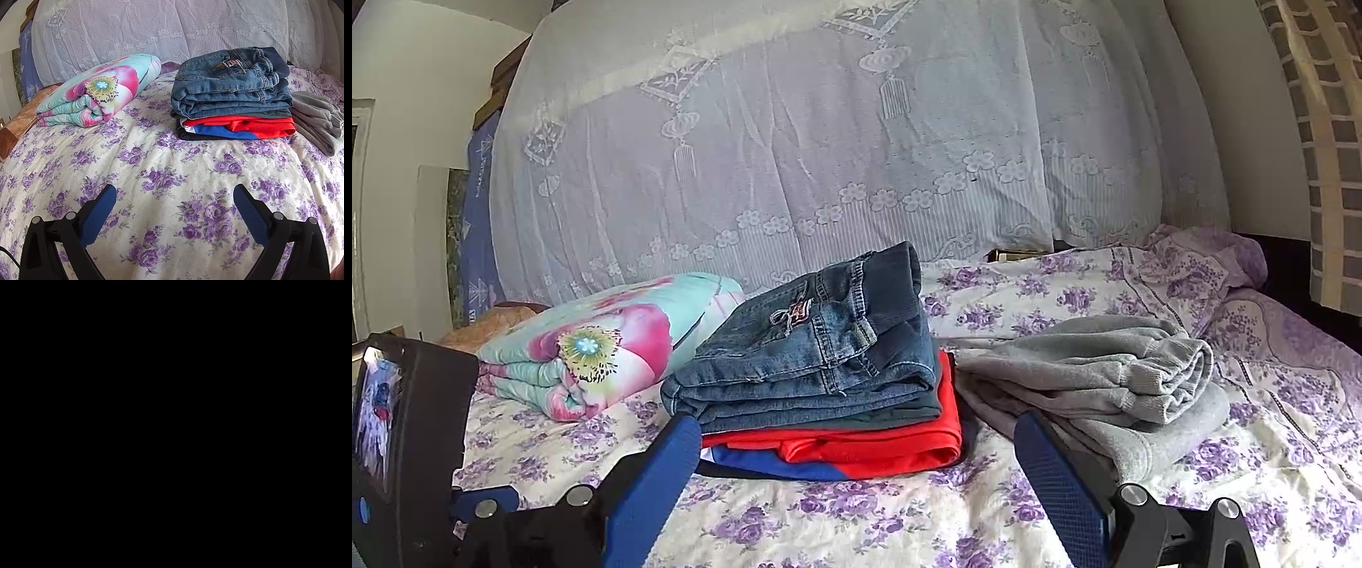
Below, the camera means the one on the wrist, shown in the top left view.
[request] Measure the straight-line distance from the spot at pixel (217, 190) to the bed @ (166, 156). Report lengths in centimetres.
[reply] 9.9 centimeters
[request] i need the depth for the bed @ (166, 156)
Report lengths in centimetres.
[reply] 23.4 centimeters
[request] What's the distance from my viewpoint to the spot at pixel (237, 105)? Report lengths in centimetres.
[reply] 22.0 centimeters
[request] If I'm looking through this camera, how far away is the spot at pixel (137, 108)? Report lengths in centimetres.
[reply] 38.8 centimeters
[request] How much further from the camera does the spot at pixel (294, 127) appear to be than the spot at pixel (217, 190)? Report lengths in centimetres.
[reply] 3.7 centimeters
